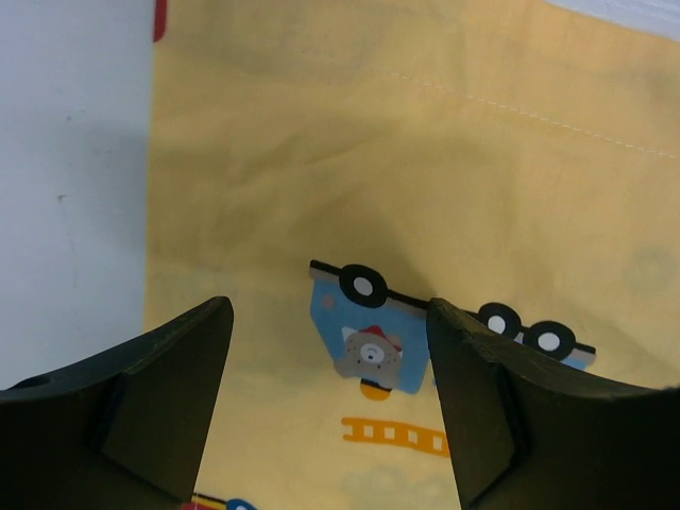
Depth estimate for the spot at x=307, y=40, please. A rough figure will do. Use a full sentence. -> The range from the camera to the spot at x=307, y=40 is 0.13 meters.
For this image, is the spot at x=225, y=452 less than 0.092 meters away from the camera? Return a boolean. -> false
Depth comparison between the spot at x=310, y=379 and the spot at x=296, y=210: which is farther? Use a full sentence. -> From the camera's viewpoint, the farther of the spot at x=310, y=379 and the spot at x=296, y=210 is the spot at x=310, y=379.
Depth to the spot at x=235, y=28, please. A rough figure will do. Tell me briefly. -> The spot at x=235, y=28 sits 0.13 meters from the camera.
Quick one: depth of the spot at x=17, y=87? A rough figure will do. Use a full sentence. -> The distance between the lens and the spot at x=17, y=87 is 0.14 meters.
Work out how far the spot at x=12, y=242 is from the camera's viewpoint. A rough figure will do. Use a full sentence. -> From the lens, the spot at x=12, y=242 is about 0.16 meters away.
